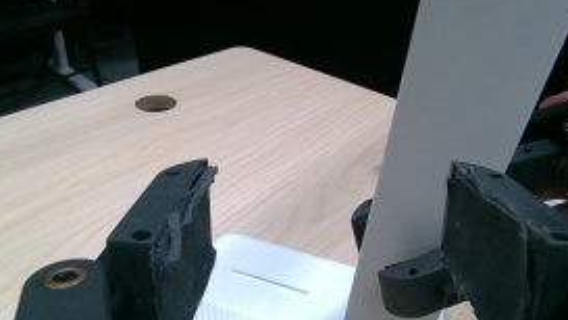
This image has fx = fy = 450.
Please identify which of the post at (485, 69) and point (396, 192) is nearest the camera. post at (485, 69)
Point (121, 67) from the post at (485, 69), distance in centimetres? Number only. 219.6
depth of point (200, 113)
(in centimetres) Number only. 54.3
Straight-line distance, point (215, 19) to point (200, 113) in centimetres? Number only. 100.8
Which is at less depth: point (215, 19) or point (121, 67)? point (215, 19)
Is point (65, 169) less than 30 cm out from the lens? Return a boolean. false
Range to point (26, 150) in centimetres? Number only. 44.5
